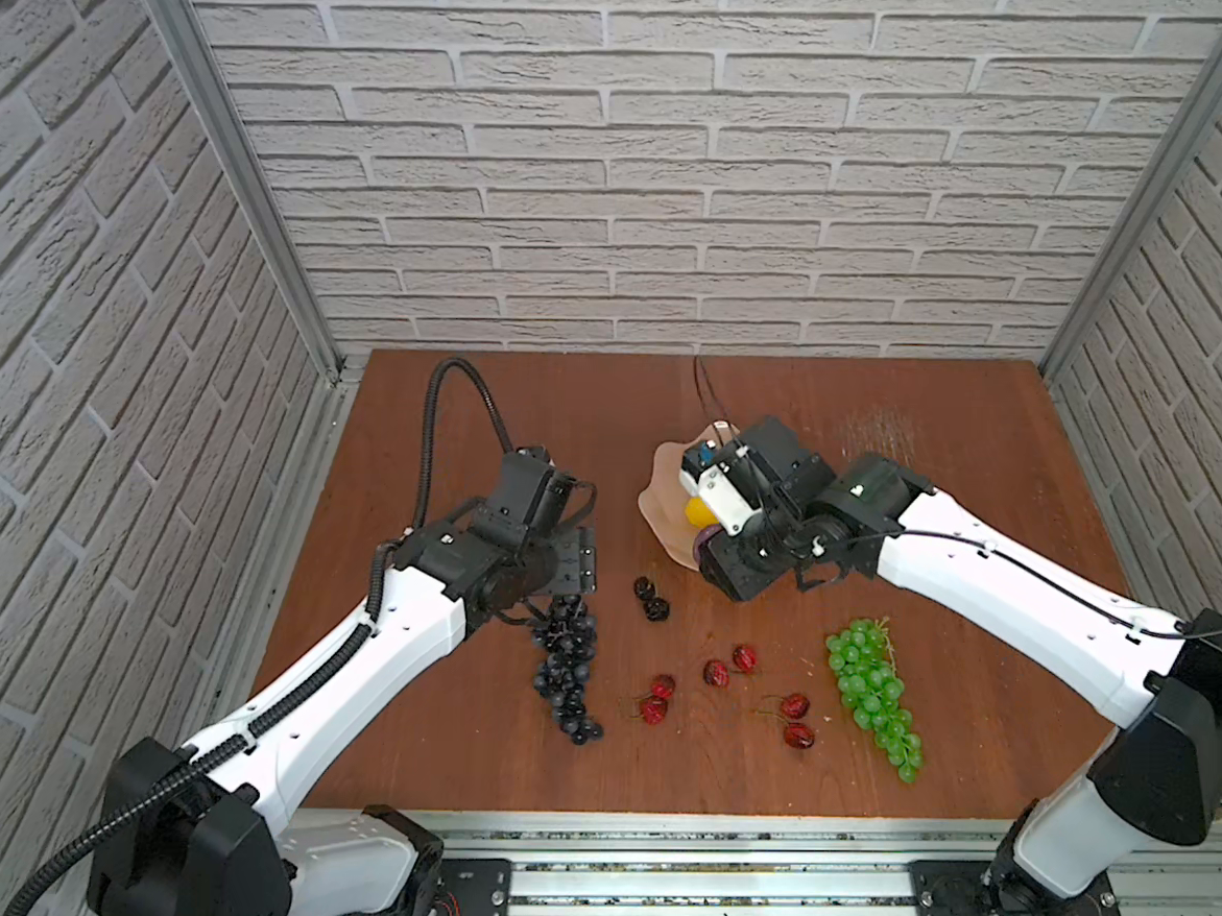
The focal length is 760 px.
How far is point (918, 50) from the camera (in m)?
0.904
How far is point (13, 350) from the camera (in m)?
0.638
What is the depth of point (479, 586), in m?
0.561
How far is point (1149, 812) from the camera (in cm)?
47.9
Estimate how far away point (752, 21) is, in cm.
87.4
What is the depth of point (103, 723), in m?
0.758
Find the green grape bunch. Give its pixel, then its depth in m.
(863, 655), 0.884 m
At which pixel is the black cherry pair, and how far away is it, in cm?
(656, 608), 94.4 cm
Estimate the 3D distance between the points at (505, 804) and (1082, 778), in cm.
56.6
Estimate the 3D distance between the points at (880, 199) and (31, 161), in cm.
95.3
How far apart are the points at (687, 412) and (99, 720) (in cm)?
81.0
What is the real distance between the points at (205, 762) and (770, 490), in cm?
41.9
